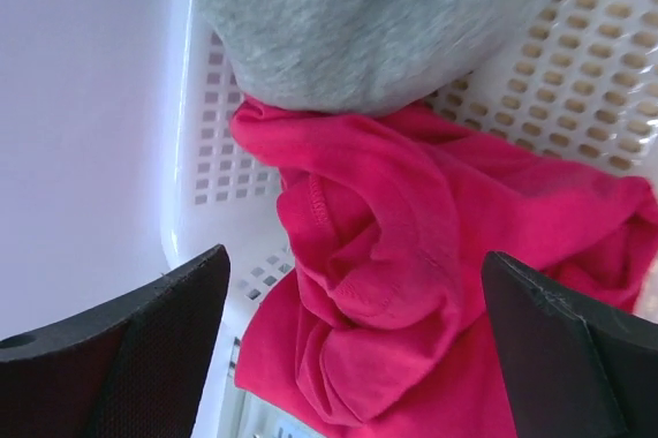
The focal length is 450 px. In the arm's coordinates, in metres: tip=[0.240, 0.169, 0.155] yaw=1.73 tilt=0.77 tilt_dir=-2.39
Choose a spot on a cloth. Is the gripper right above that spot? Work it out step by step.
Cloth: at (370, 342)
Spot straight below the gripper: (394, 232)
Error right in the picture ≈ -0.005 m
Error up in the picture ≈ -0.046 m
Picture right, in the arm's axes = (cos(yaw), sin(yaw)) = (cos(1.73), sin(1.73)) = (-0.159, 0.987)
Picture up, in the arm's axes = (-sin(yaw), cos(yaw)) = (-0.987, -0.159)
Move = error right · picture right + error up · picture up = -0.005 · (-0.159, 0.987) + (-0.046) · (-0.987, -0.159) = (0.046, 0.002) m
Target = tip + move = (0.240, 0.169) + (0.046, 0.002) = (0.286, 0.171) m
Distance to move = √(0.046² + 0.002²) = 0.046 m
Lined up (within 0.02 m)? 0.046 ≥ 0.02, so no
